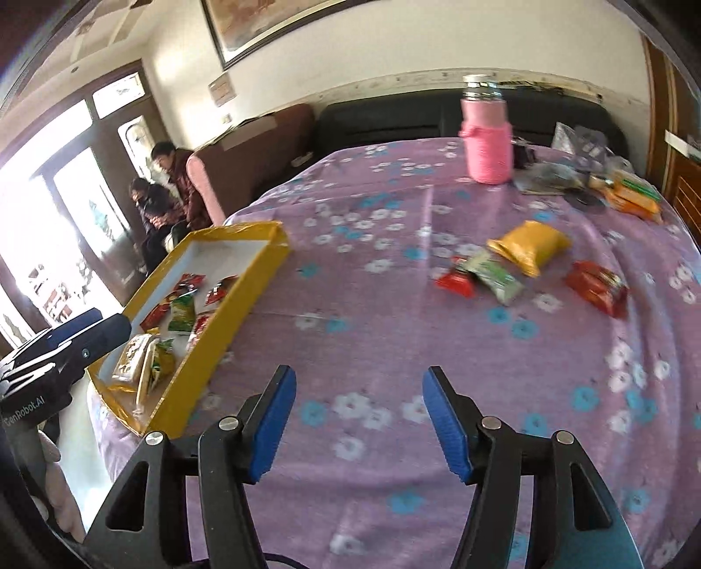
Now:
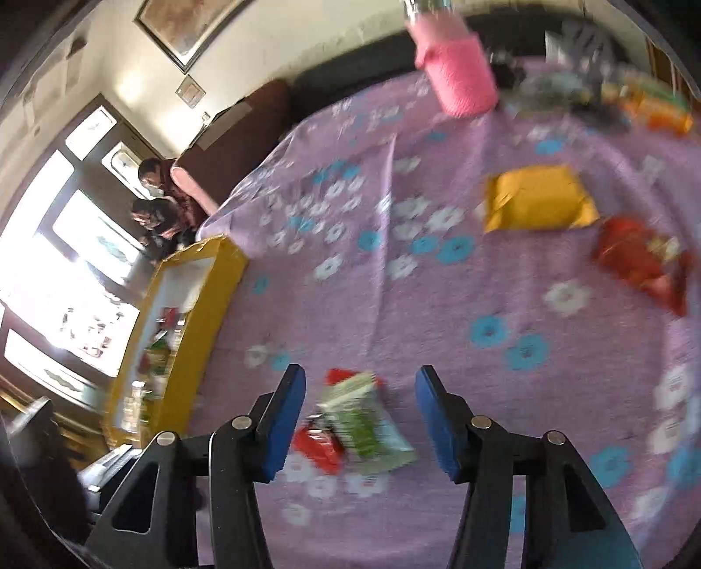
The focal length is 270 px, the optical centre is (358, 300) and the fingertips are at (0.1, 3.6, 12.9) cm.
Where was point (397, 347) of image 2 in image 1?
[436, 321]
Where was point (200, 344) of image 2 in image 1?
[242, 307]
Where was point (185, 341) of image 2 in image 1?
[230, 302]
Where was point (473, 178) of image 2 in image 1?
[490, 227]
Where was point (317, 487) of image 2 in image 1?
[372, 419]
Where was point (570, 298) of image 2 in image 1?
[550, 303]
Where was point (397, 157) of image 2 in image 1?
[434, 202]
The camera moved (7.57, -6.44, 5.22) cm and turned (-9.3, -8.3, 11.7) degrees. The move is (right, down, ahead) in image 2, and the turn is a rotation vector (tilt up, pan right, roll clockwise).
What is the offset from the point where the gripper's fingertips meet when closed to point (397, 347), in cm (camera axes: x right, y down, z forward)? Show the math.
In image 1: (436, 321)
Lens distortion: small
Corrected for the turn = (436, 321) rotated by (9.3, 8.3, -11.7) degrees = (479, 256)
Shift in y = 256 - 347 = -91 px
Pixels from centre = 256 - 300 = -44 px
Depth = (focal length * move down - pixels from centre * move ahead) / shift = (270 * (-6.44) - (-44) * 5.22) / (-91) = (-1738.8 - (-229.68)) / (-91) = -1509.12 / (-91) = 16.6 cm
Right of the camera = (x - centre x) * depth / focal length = (397 - 358) * 16.6 / 270 = 2.4 cm
Down from the camera = (y - centre y) * depth / focal length = (347 - 300) * 16.6 / 270 = 2.9 cm
From the fingertips = (right, down, depth) - fingertips = (2.4, 2.9, 16.6) - (0.1, 3.6, 12.9) = (2.3, -0.7, 3.7) cm
Between the fingers? no
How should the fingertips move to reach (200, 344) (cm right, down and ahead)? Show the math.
In image 1: (242, 307)
Lens distortion: too large to triangulate
Depth by eye ≈ 24.3 cm
Right of the camera ≈ -16.3 cm
Down from the camera ≈ 4.5 cm
From the fingertips = (right, down, depth) - fingertips = (-16.3, 4.5, 24.3) - (0.1, 3.6, 12.9) = (-16.4, 0.9, 11.4) cm
Between the fingers? no
